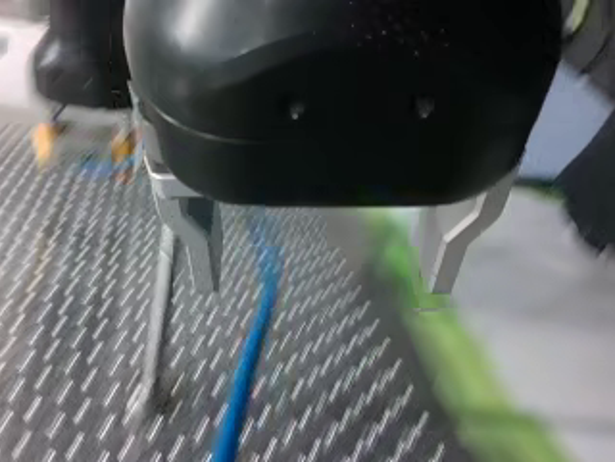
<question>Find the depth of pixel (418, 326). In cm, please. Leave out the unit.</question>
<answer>37.4</answer>
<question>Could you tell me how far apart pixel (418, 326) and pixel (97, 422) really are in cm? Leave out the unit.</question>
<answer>20.8</answer>
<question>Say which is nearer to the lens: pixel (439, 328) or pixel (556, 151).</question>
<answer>pixel (439, 328)</answer>
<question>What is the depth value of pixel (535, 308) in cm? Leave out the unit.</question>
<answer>44.4</answer>
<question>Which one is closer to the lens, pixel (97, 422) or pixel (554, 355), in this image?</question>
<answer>pixel (97, 422)</answer>
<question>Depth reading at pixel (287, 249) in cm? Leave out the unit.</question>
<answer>43.7</answer>
